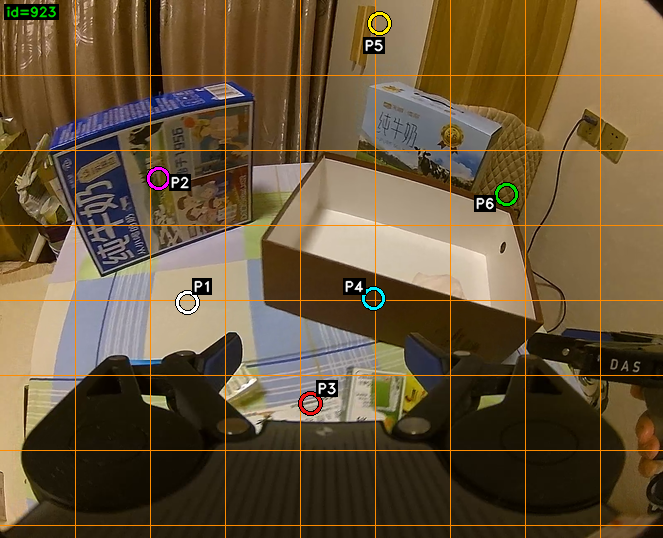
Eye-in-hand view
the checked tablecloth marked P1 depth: 0.399 metres
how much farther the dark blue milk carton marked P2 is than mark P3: 0.060 metres
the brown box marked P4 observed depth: 0.339 metres
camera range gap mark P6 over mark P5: 0.118 metres
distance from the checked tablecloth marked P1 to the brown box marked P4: 0.254 metres
